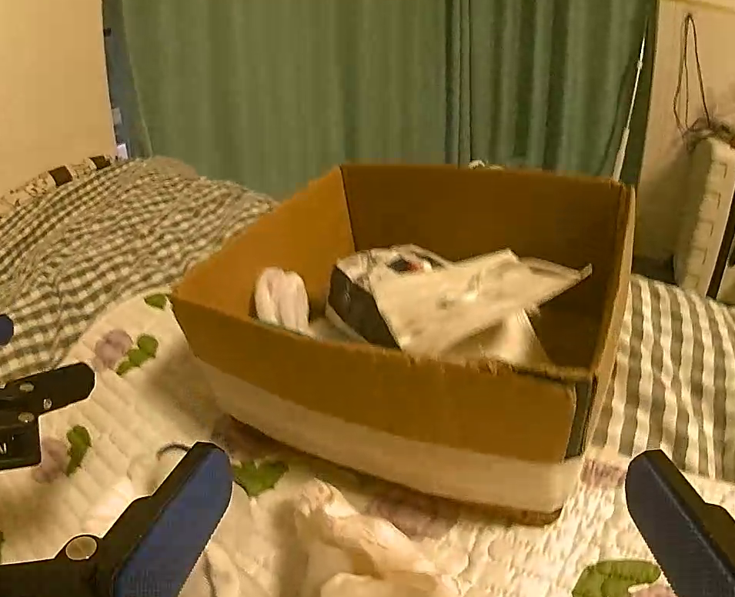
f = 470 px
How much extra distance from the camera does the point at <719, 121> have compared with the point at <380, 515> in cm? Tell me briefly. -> by 99.6 cm
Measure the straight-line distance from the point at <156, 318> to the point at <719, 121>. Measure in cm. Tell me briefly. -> 174.1 cm
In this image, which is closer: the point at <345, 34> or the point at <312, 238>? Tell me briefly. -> The point at <312, 238>, it seems.
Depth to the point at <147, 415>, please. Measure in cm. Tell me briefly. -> About 30.4 cm.
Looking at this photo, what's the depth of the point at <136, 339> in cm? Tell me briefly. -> Somewhere near 36.6 cm.
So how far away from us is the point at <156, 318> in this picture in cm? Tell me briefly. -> Depth: 38.7 cm.
